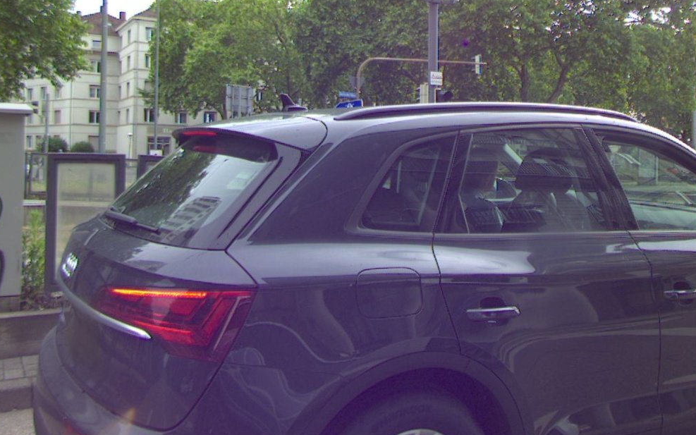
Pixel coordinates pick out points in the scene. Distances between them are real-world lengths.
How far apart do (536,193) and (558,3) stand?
117ft

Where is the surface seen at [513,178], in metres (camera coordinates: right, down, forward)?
(0.71, -0.16, 2.93)

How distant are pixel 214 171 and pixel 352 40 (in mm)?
41407

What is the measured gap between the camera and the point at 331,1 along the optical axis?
48.5 metres

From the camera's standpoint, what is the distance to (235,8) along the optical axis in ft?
183

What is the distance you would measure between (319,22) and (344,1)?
2162 millimetres

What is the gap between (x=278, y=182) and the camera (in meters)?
2.17

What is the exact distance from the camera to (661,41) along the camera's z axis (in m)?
39.4

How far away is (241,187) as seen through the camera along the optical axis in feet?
7.16

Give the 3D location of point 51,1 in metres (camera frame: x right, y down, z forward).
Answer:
(-13.42, -9.45, 31.18)

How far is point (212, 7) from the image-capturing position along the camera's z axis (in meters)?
63.2

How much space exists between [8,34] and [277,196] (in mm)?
37871

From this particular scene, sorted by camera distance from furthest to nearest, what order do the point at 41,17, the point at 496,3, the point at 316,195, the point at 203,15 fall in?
the point at 203,15
the point at 496,3
the point at 41,17
the point at 316,195

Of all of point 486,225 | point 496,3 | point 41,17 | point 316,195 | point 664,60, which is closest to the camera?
point 316,195

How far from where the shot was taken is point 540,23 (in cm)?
3408

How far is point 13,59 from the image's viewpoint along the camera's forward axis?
32.5 metres

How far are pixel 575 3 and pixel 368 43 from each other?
13087 mm

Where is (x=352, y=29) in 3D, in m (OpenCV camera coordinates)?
(0.32, -11.64, 43.94)

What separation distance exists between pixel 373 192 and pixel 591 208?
0.88m

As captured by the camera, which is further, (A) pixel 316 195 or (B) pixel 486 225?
(B) pixel 486 225

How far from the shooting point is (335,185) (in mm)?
2214

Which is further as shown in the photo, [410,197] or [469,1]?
[469,1]

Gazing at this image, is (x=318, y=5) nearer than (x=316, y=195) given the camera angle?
No
